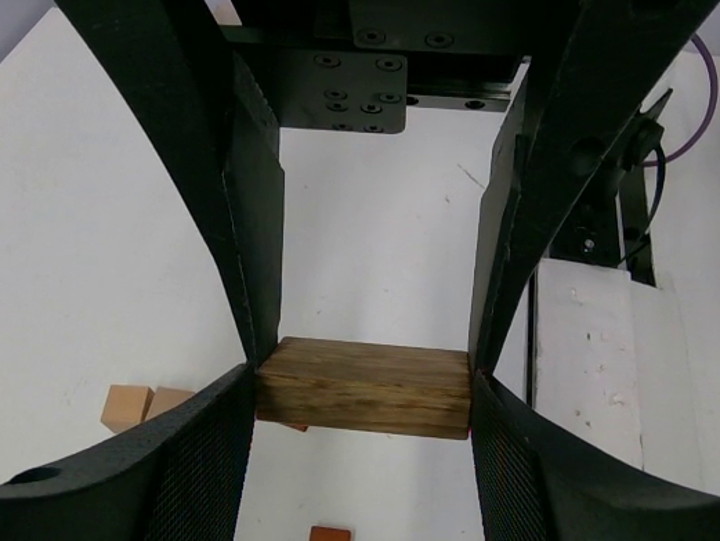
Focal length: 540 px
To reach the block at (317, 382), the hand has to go left.
